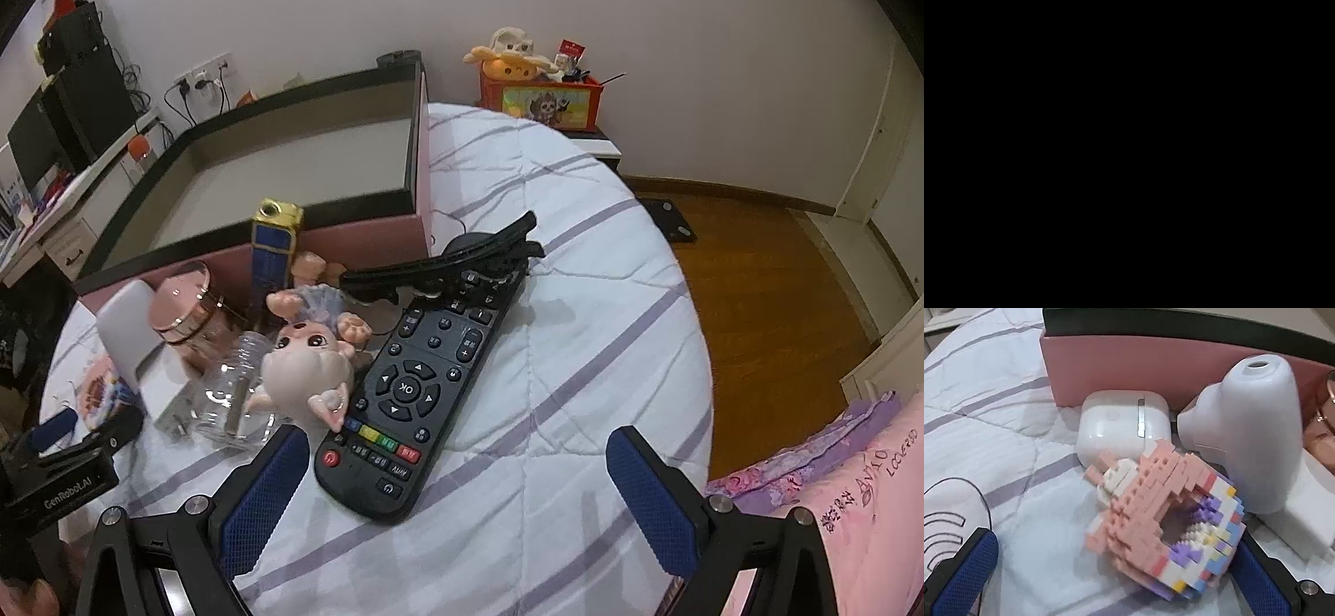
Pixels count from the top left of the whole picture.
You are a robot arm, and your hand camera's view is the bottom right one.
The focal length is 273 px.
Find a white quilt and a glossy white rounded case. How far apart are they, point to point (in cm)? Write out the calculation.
White quilt: at (1035, 470), depth ~ 12.3 cm
Glossy white rounded case: at (1122, 426), depth ~ 11.8 cm
Difference in the image plane ~ 4.4 cm
Depth difference = 12.3 - 11.8 = 0.5 cm
Distance = sqrt(difference in the image plane**2 + depth difference**2) = sqrt(4.4**2 + 0.5**2) = 4.4 cm
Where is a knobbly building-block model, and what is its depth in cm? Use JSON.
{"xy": [1159, 515], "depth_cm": 8.9}
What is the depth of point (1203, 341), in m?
0.109
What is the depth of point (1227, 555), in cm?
8.6
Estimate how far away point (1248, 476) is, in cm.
9.7
